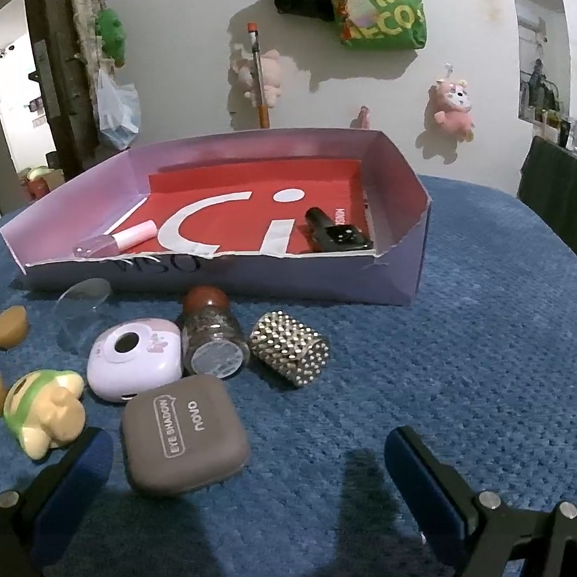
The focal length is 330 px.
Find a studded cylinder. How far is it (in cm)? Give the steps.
Position in the image: (283, 343)
Edges: (256, 323), (321, 370)
Apparent size = √((321 − 256)² + (370 − 323)²) = 80 px
Actual size ≈ 3.7 cm
Depth = focal length × actual size ÷ apparent size = 330 × 3.7 ÷ 80 = 15.3 cm
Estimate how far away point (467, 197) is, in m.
0.310
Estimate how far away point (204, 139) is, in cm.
33.6
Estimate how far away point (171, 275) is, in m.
0.198
